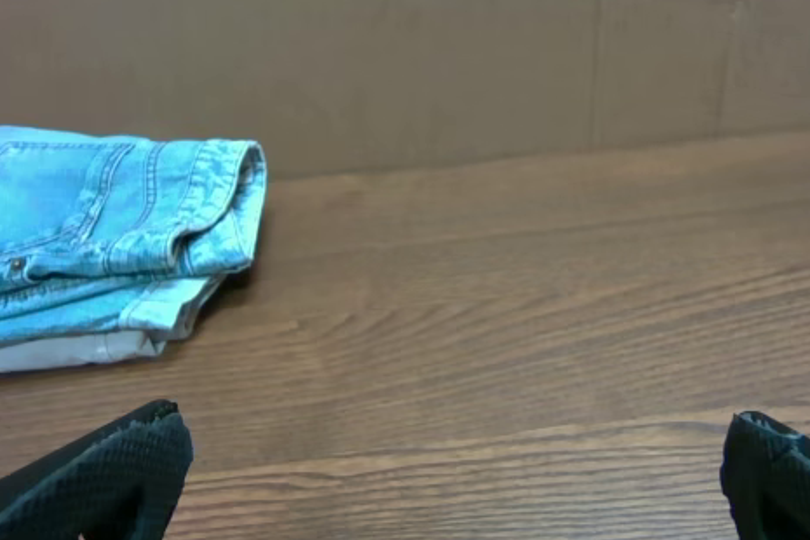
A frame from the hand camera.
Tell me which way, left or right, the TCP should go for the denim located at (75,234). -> The answer is left.
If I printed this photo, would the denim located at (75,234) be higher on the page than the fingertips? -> Yes.
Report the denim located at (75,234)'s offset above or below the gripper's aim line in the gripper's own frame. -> Move the gripper 10.1 cm down.
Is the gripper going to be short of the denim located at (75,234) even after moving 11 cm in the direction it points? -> yes
